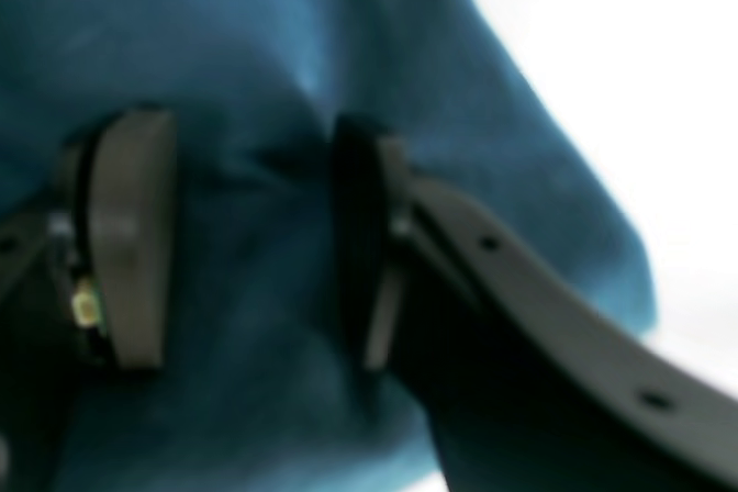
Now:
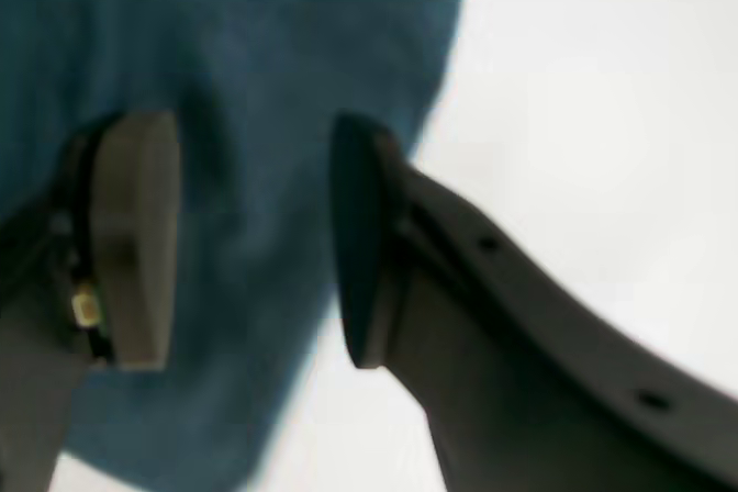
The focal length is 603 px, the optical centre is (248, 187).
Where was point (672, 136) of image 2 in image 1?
[637, 6]
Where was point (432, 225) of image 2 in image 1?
on the gripper
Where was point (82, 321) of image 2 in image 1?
on the gripper
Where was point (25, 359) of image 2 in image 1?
on the gripper
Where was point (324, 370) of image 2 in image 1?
hidden
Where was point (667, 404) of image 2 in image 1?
on the gripper
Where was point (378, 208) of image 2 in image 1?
on the gripper
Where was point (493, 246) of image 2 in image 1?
on the gripper
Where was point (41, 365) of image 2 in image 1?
on the gripper
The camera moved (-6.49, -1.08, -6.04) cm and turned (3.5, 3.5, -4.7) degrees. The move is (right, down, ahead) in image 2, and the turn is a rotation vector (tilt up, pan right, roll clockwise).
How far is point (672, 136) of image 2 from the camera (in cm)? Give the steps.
Same point in image 1: (637, 6)
Lens distortion: small
Without the rotation = (637, 6) rotated by (-3.5, -3.5, 4.7) degrees = (593, 80)
Disparity in x = 593 - 672 = -79 px
Pixels from centre = 593 - 248 = 345 px
Depth = (focal length × move right - pixels from centre × move ahead) / disparity = (603 × (-6.49) - 345 × (-6.04)) / (-79) = (-3913.47 - (-2083.8)) / (-79) = -1829.67 / (-79) = 23.2 cm
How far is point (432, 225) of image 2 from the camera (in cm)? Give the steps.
Same point in image 1: it moves with the camera, so can't triangulate
Depth ≈ 8.4 cm
